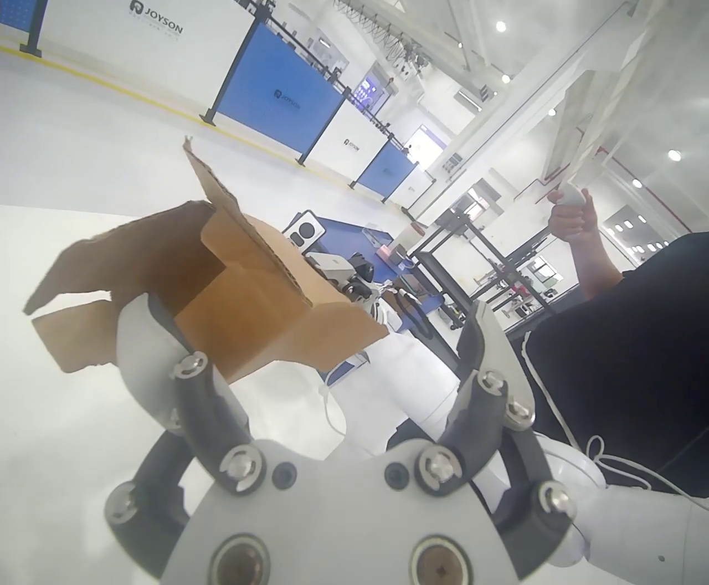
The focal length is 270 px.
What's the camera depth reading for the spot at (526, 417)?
around 8 cm
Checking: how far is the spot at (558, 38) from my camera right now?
around 399 cm
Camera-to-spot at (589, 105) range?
around 494 cm
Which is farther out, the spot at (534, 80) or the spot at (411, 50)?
the spot at (411, 50)
